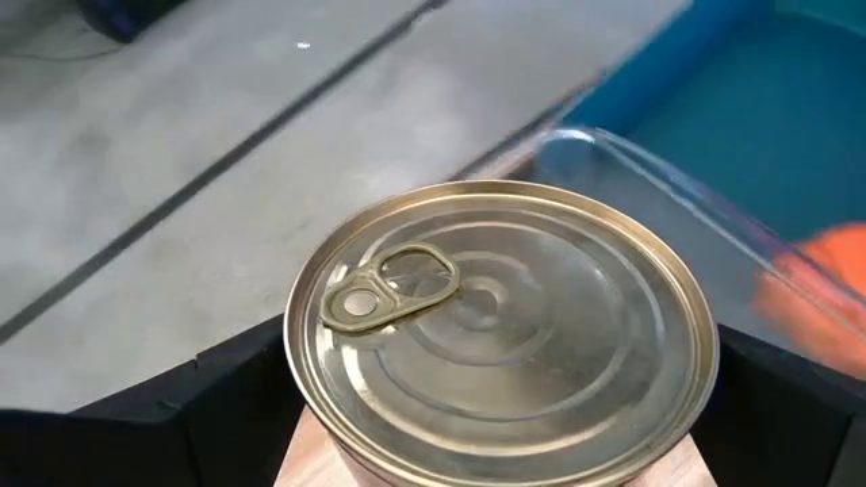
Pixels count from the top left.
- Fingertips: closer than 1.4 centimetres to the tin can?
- No.
